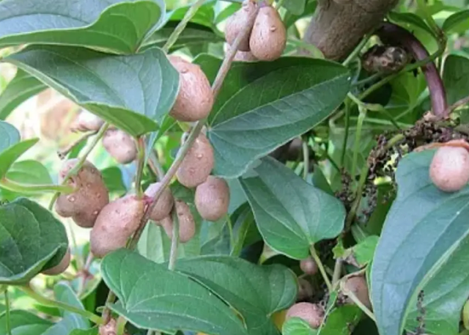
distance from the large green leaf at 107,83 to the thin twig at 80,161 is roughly 40 millimeters
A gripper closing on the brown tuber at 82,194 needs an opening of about 21 millimeters.
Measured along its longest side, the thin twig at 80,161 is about 42 millimeters.
